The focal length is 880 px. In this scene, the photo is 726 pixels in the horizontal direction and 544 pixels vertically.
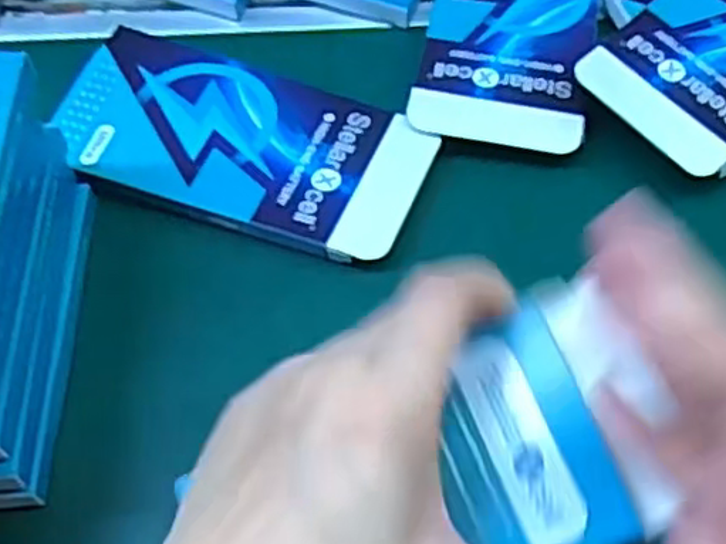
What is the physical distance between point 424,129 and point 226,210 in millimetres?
92

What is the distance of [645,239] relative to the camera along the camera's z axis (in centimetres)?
22.8

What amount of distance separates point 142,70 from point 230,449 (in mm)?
217

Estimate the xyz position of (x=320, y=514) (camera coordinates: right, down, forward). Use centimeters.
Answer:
(-1.1, 6.3, 22.6)

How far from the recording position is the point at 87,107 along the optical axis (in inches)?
15.88

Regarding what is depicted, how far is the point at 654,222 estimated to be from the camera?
228mm

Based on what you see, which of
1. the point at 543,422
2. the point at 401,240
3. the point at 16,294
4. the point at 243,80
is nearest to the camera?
the point at 543,422

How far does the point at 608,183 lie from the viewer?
379mm

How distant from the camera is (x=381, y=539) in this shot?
0.744 feet

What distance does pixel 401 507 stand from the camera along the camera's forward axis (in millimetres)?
230

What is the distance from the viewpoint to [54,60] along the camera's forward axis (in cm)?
46.5

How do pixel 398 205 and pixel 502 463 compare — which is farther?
pixel 398 205

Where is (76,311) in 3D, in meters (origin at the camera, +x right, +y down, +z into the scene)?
(-0.108, 0.016, 0.357)

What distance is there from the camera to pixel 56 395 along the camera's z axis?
332 mm

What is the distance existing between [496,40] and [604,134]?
0.231 feet

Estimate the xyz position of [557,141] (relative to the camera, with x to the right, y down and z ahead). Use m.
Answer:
(0.085, -0.057, 0.385)

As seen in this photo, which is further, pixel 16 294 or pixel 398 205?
pixel 398 205

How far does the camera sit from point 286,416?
0.825ft

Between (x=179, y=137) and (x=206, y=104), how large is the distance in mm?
21

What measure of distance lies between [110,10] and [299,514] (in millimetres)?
325

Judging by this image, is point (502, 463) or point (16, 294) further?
point (16, 294)

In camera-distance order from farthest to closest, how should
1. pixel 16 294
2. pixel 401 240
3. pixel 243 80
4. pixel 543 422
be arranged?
1. pixel 243 80
2. pixel 401 240
3. pixel 16 294
4. pixel 543 422

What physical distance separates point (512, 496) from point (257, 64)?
0.821ft
